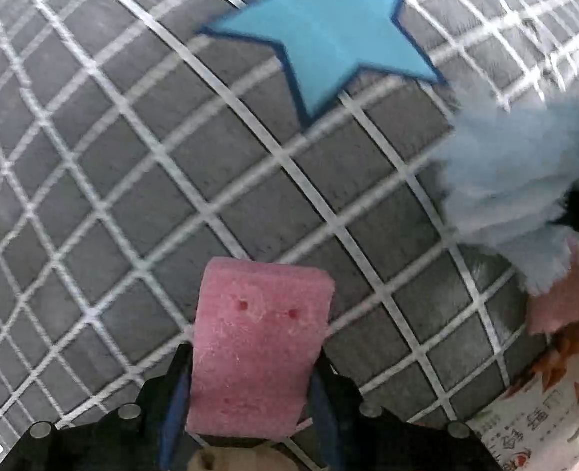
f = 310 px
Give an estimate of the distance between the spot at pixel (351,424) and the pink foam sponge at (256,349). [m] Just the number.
0.038

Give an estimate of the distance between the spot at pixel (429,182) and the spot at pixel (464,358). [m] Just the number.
0.092

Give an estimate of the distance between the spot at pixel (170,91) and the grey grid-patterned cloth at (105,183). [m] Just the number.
0.056

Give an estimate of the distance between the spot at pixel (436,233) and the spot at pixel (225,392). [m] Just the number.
0.114

